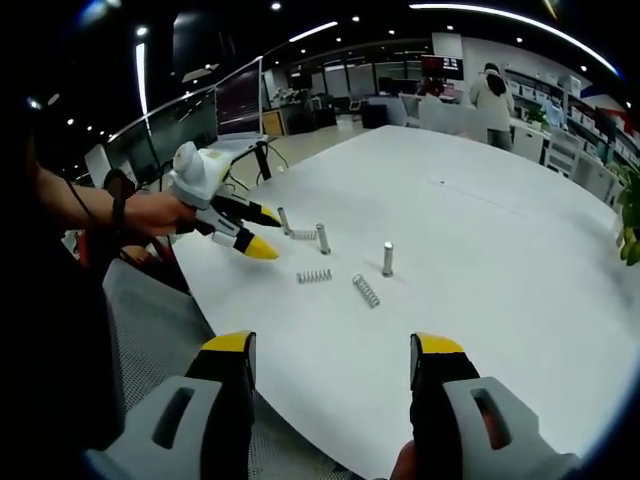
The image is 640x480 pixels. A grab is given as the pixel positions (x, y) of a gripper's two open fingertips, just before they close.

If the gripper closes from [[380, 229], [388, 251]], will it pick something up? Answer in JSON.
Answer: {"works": false, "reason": "misses"}

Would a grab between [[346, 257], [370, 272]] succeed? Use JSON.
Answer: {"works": false, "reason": "misses"}

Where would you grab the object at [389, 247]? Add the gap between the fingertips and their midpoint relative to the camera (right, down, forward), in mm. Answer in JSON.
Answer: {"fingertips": [[382, 247], [393, 275]], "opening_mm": 54, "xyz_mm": [84, 23, 289]}

